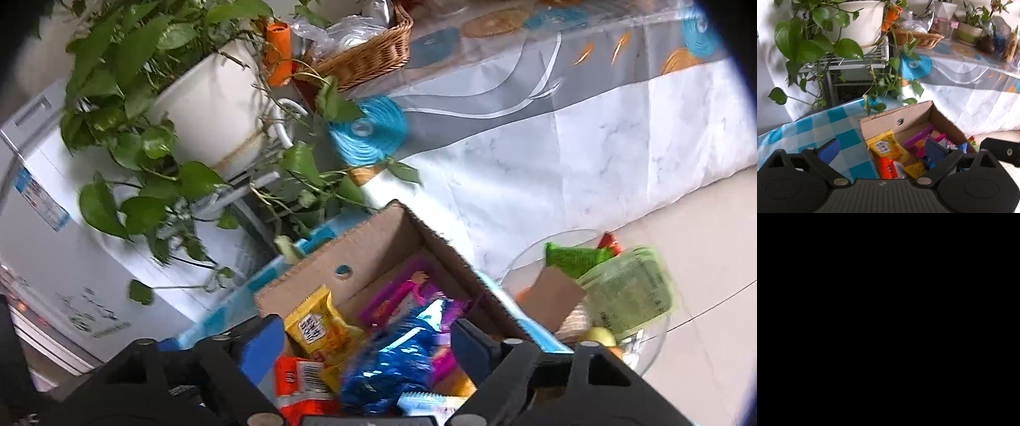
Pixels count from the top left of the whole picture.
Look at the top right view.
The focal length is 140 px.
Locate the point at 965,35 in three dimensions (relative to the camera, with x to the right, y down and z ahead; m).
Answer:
(0.383, -0.349, 0.554)

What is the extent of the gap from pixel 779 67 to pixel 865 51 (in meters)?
0.246

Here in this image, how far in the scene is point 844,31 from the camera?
270mm

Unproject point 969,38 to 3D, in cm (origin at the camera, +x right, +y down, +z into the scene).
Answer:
(40.0, -33.2, 55.1)

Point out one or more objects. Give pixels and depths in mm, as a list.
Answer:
- cardboard box (897, 116): 311 mm
- yellow packet (886, 146): 296 mm
- checked tablecloth (808, 131): 356 mm
- orange packet (888, 169): 205 mm

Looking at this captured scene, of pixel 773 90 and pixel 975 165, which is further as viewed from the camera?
pixel 773 90

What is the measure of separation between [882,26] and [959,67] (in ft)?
0.926

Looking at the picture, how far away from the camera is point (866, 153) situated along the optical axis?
31.0 cm

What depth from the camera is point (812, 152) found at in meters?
0.085

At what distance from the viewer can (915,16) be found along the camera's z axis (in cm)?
55.8

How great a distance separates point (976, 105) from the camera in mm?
535

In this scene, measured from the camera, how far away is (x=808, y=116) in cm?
40.3

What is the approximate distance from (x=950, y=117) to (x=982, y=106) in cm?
16.7

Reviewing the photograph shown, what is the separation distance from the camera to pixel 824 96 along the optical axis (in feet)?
2.089

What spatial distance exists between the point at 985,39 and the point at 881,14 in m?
0.537

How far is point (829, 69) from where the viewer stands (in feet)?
1.016

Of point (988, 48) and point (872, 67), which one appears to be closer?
point (872, 67)
